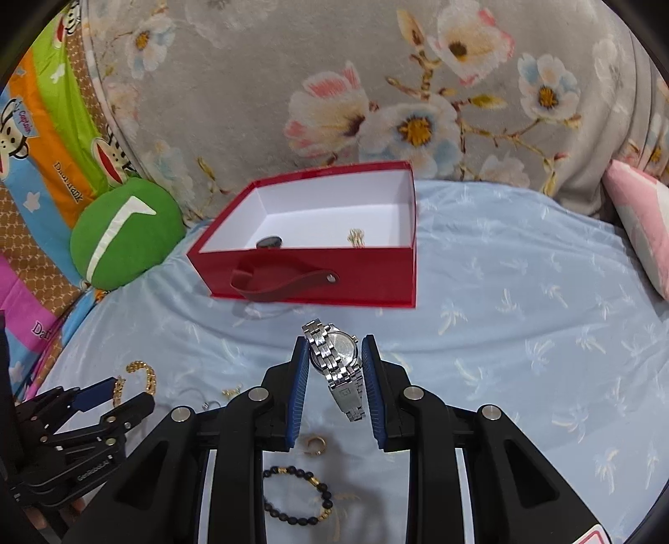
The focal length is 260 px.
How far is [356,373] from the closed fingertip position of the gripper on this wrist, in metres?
0.02

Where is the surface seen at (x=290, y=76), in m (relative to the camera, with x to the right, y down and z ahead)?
(-0.083, -0.376, 0.364)

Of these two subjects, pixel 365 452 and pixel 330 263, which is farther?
pixel 330 263

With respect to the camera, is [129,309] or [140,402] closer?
[140,402]

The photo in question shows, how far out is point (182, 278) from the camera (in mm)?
466

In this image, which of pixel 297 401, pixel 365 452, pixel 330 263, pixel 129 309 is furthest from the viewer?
pixel 129 309

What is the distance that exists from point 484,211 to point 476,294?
7.74 inches

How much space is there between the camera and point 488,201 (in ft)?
1.37

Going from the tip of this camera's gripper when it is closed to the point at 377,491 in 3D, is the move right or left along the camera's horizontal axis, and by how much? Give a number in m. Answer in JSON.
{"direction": "right", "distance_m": 0.032}

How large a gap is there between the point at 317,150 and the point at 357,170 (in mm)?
112

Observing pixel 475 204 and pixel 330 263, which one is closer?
pixel 330 263

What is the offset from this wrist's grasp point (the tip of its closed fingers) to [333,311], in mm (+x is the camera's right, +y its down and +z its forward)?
(-4, 2, 200)

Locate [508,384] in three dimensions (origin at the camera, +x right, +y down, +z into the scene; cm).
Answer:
(17.0, 10.2, 19.9)

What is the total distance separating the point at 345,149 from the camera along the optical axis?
1.584ft

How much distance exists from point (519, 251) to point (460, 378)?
0.872 ft

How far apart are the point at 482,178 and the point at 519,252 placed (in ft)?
0.73

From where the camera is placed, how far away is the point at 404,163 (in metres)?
0.41

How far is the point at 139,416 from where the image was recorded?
0.13 metres

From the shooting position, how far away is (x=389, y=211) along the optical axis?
0.47m

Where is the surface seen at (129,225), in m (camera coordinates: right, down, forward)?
(-0.541, -0.145, 0.510)

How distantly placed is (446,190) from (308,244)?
28.3 centimetres

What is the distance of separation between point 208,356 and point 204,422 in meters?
0.26

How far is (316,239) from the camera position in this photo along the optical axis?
0.45 m

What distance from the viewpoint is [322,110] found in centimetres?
41.7

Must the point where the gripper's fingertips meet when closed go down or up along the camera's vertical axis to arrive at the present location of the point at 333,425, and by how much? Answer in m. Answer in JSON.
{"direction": "down", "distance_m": 0.094}

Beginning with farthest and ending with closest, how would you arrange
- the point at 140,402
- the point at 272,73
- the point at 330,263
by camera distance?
the point at 272,73 > the point at 330,263 > the point at 140,402

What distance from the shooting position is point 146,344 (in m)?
0.33
